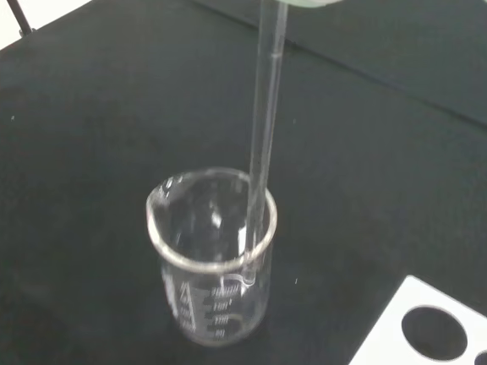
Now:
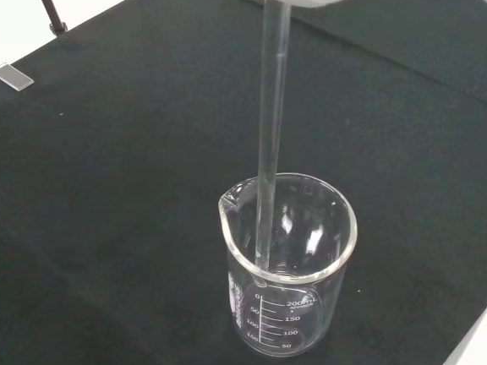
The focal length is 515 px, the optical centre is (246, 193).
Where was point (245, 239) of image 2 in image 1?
[176, 236]
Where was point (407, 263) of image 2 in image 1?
[341, 252]
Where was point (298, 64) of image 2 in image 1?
[247, 65]
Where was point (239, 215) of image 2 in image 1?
[168, 211]
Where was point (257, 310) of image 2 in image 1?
[186, 299]
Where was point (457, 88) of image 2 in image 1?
[398, 85]
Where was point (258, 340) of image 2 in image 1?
[192, 328]
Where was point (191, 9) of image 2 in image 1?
[145, 12]
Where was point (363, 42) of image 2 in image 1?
[311, 42]
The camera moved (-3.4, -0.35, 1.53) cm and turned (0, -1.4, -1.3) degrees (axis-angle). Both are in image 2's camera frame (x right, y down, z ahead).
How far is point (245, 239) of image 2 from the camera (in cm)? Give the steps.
In image 1: (176, 236)
Lens distortion: small
Corrected for the turn = (176, 236) rotated by (0, 1.4, 1.3) degrees = (188, 234)
Parallax in x = 188 - 245 = -57 px
Pixels from centre = 188 - 246 = -58 px
Depth = (focal length × move right - pixels from centre × move ahead) / parallax = (515 × (-3.4) - (-58) × 1.53) / (-57) = (-1751 - (-88.74)) / (-57) = -1662.26 / (-57) = 29.2 cm
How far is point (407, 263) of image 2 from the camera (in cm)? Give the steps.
In image 1: (341, 252)
Lens distortion: small
Corrected for the turn = (341, 252) rotated by (0, 1.4, 1.3) degrees = (353, 255)
Parallax in x = 353 - 407 = -54 px
Pixels from centre = 353 - 246 = 107 px
Depth = (focal length × move right - pixels from centre × move ahead) / parallax = (515 × (-3.4) - 107 × 1.53) / (-54) = (-1751 - 163.71) / (-54) = -1914.71 / (-54) = 35.5 cm
